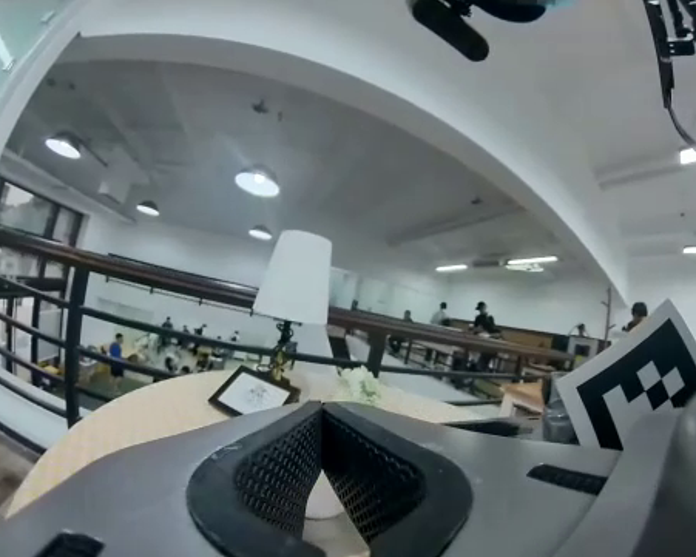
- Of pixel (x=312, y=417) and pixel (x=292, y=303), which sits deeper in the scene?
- Pixel (x=292, y=303)
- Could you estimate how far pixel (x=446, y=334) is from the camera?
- 118.3 cm
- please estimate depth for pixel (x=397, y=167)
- 331.4 cm
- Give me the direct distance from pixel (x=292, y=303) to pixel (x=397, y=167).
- 347.3 cm
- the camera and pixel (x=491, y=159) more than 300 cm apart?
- No
